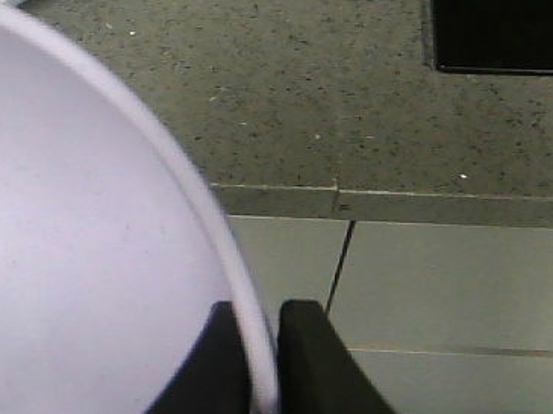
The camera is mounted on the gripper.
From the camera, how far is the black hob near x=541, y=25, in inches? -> Roughly 19.0 inches from the viewpoint.
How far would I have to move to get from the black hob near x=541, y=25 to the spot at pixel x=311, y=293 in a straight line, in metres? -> That's roughly 0.267 metres.
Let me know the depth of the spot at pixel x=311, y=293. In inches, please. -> Looks like 23.9 inches.
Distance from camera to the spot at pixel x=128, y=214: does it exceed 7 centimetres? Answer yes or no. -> yes
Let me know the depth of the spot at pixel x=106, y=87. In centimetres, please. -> Roughly 11.9 centimetres.
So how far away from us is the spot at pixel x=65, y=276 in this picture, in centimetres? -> Estimated at 15.2 centimetres.
